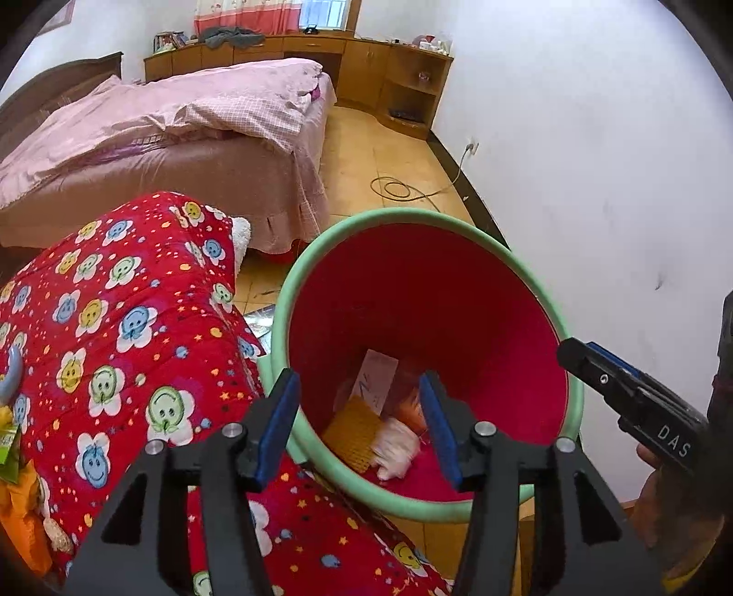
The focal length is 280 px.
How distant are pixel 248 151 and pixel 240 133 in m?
0.060

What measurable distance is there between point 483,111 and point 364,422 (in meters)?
1.667

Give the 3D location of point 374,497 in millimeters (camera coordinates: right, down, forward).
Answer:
(6, 99, 119)

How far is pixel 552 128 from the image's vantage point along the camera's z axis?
0.750 m

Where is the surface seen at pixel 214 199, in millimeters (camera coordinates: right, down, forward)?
(-406, -282, 654)

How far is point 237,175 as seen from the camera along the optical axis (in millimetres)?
624

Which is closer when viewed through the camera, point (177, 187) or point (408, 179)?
point (177, 187)

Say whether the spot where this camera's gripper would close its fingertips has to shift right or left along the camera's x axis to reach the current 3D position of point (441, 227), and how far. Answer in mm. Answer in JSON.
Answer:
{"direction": "right", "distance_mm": 73}

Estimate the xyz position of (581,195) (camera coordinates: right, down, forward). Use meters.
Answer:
(0.725, -0.356, 0.679)

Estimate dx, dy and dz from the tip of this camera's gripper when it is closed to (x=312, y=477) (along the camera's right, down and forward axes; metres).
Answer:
(-0.028, 0.063, 0.003)

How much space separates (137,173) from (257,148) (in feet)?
1.269

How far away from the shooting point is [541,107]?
778 millimetres

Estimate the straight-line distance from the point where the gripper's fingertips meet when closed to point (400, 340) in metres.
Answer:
0.262

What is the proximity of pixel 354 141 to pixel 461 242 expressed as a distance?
6.226ft

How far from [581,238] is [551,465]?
0.954 metres

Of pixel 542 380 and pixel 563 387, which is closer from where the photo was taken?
pixel 563 387

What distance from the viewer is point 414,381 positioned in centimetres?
39.6

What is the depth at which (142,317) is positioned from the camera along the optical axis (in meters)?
0.157

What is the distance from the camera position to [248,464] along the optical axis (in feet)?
0.209

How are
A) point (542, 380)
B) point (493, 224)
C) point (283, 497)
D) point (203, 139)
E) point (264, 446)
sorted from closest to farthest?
point (264, 446)
point (283, 497)
point (542, 380)
point (203, 139)
point (493, 224)

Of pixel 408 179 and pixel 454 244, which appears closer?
pixel 454 244

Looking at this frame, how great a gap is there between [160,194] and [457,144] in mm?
1778

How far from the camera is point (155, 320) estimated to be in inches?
6.19

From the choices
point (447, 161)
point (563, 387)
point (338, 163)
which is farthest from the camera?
point (447, 161)

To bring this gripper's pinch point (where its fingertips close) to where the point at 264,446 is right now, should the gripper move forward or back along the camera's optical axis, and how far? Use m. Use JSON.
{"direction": "back", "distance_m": 0.060}

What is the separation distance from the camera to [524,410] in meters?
0.218

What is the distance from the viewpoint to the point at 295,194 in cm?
70.6
